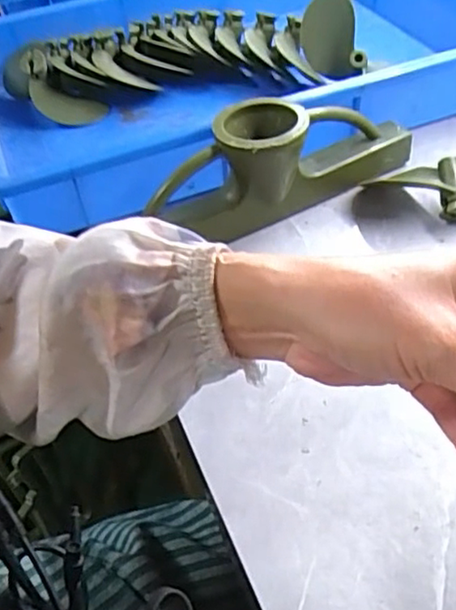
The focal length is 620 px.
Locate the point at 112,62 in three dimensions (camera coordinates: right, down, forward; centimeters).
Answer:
(-13.3, -27.8, 73.2)

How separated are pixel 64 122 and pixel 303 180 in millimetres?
315

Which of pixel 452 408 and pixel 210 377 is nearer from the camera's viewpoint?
pixel 452 408

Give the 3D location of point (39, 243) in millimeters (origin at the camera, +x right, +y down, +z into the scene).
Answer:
(-92, -30, 308)

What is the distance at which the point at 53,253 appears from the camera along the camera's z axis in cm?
30.1

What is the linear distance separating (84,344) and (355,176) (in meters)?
0.37

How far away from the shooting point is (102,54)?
2.412ft

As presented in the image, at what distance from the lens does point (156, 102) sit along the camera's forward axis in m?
0.73

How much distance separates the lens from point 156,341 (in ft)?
0.90

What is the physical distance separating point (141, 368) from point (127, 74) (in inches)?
21.24

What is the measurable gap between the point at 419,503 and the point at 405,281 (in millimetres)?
178

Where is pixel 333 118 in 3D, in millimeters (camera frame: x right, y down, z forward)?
(92, -161, 546)

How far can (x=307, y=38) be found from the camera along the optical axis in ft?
2.30

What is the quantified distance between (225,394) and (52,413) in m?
0.15

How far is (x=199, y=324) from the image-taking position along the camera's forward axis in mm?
274

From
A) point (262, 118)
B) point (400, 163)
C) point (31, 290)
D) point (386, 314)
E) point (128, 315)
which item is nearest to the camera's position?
point (386, 314)

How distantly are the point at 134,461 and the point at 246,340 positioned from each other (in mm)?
937

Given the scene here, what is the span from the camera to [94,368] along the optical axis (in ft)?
0.96

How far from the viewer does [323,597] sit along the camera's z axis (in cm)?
32.8

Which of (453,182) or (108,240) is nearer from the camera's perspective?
(108,240)

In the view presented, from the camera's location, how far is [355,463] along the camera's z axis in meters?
0.39

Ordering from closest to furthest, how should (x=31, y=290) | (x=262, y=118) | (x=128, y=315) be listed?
(x=128, y=315) < (x=31, y=290) < (x=262, y=118)

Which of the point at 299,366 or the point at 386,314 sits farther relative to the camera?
the point at 299,366
